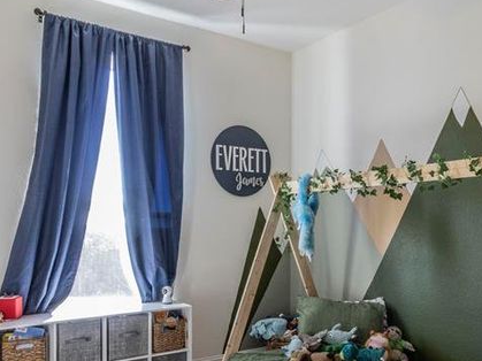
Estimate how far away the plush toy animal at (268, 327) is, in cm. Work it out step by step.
Edges: (248, 333), (288, 325)
Actual span ~ 33.8 cm
Apparent span = sqrt((288 - 248)**2 + (333 - 325)**2) = 41 px
Focal length ~ 500 px
Depth = focal length * actual span / apparent span = 500 * 33.8 / 41 = 412.2 cm
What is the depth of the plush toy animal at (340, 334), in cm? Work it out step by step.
Edges: (324, 334), (356, 334)
Actual span ~ 23.1 cm
Apparent span = 356 - 324 = 32 px
Depth = focal length * actual span / apparent span = 500 * 23.1 / 32 = 360.9 cm
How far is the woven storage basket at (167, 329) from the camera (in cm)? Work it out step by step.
Edges: (170, 310), (170, 352)
Actual span ~ 30.5 cm
Apparent span = 352 - 310 = 42 px
Depth = focal length * actual span / apparent span = 500 * 30.5 / 42 = 363.1 cm
